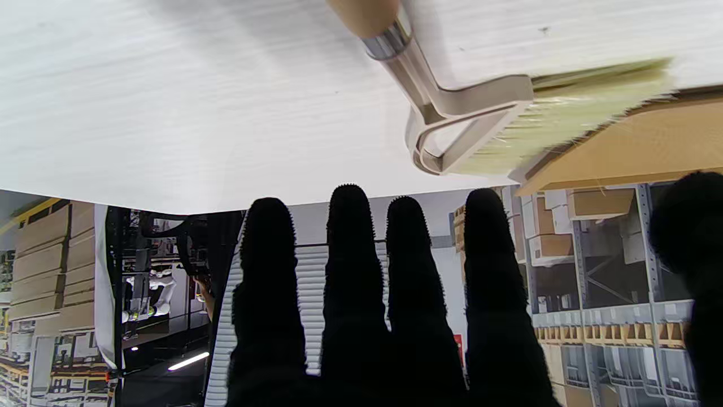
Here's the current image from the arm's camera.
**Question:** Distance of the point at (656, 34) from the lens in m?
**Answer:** about 0.136 metres

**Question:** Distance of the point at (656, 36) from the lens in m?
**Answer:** about 0.137 metres

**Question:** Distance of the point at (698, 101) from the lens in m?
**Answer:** about 0.192 metres

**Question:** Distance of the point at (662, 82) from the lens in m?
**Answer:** about 0.175 metres

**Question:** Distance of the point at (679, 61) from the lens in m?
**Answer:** about 0.156 metres

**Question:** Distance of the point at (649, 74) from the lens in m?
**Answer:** about 0.168 metres

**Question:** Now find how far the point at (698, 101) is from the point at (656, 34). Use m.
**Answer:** about 0.099 metres

